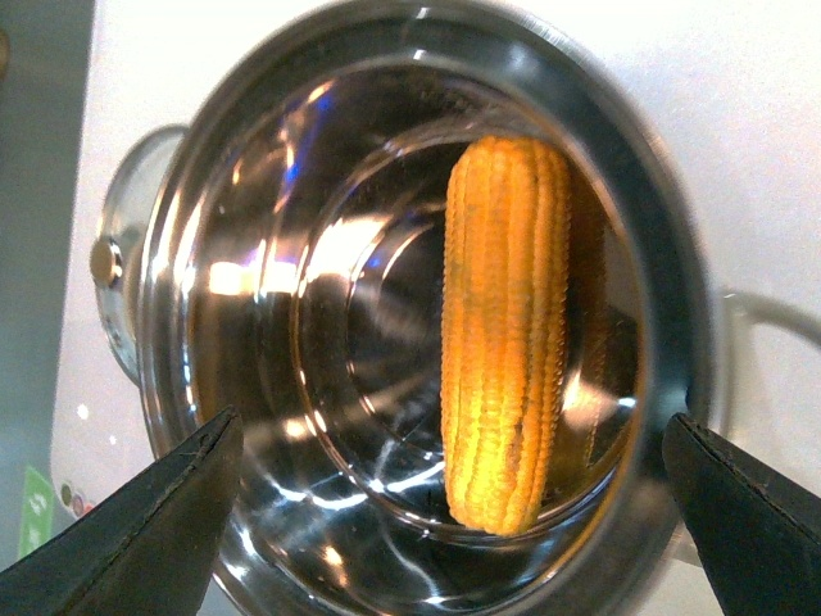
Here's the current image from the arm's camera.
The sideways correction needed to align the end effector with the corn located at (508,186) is 1.1 inches right.
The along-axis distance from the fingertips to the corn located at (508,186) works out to 4.3 inches.
